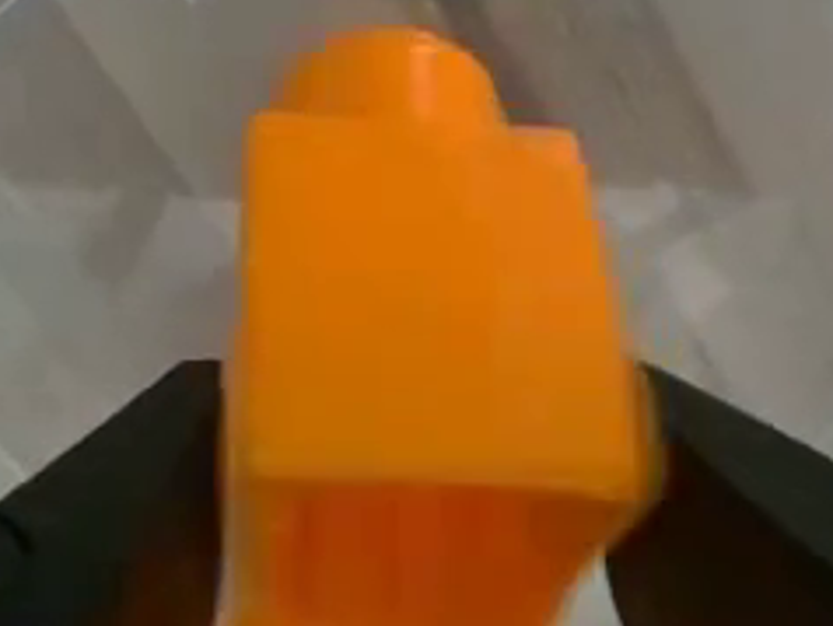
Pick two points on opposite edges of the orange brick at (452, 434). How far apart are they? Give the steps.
Real span ≈ 3.3 cm
Endpoints: (227, 423), (657, 445)
Apparent span = √((657 - 227)² + (445 - 423)²) = 431 px
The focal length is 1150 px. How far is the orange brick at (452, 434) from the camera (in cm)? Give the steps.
Depth = focal length × real span / apparent span = 1150 × 3.3 / 431 = 8.8 cm
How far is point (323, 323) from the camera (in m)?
0.088
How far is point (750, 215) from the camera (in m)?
0.143
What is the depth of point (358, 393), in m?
0.085
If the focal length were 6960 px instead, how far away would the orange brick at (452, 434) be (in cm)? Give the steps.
Depth = focal length × real span / apparent span = 6960 × 3.3 / 431 = 53.3 cm
